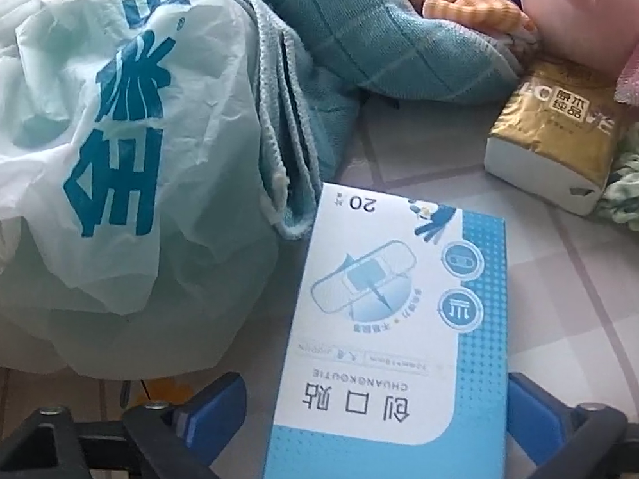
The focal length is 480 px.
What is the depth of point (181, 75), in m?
0.122
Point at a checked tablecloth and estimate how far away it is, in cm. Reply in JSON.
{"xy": [592, 312], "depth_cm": 18.2}
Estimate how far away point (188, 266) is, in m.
0.147
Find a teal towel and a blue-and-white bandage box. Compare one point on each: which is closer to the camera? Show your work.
Teal towel: pixel (343, 24), depth: about 20.3 cm
Blue-and-white bandage box: pixel (393, 344), depth: about 13.9 cm
Depths: 13.9 < 20.3
Answer: blue-and-white bandage box
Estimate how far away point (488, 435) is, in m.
0.126
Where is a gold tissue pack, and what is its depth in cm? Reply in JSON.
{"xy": [556, 132], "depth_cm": 19.4}
